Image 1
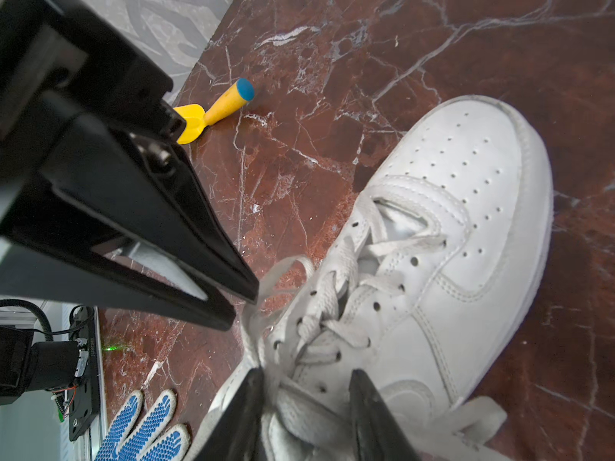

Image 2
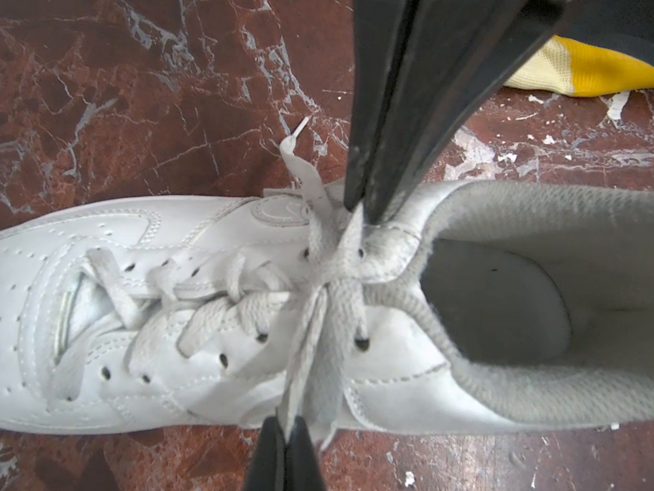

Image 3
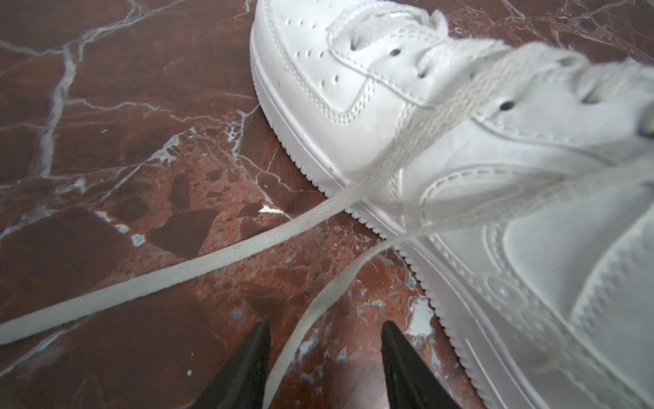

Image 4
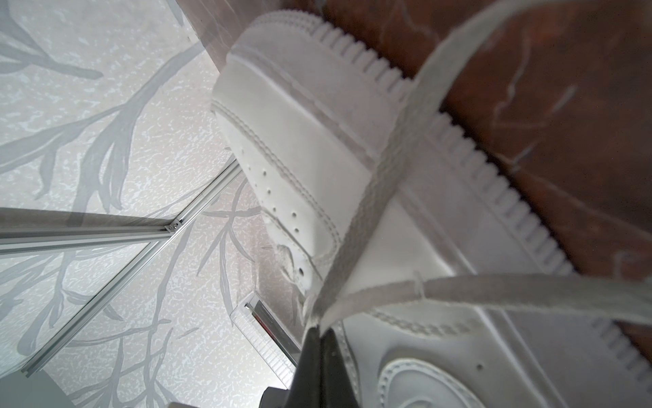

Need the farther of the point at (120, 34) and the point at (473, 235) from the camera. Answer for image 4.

the point at (120, 34)

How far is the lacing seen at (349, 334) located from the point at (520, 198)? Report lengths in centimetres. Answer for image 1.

9.8 centimeters

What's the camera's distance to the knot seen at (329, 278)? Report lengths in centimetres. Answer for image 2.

8.4 centimeters

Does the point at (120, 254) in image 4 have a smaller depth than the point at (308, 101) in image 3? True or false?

false

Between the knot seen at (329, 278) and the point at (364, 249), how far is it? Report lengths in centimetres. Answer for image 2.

1.4 centimeters

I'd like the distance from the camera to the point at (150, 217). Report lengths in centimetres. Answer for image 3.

11.6 centimeters

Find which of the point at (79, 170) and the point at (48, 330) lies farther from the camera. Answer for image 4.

the point at (48, 330)

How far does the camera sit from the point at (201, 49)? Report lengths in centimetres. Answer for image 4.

36.4 centimeters

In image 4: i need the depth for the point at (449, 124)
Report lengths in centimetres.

6.7 centimeters

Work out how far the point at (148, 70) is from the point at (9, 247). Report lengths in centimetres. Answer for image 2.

13.4 centimeters

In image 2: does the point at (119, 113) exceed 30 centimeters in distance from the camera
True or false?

false

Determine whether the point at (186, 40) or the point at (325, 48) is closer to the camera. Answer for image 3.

the point at (325, 48)

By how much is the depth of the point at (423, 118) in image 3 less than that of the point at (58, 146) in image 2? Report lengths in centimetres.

10.9 centimeters

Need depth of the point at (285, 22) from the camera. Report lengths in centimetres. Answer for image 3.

10.7 centimeters

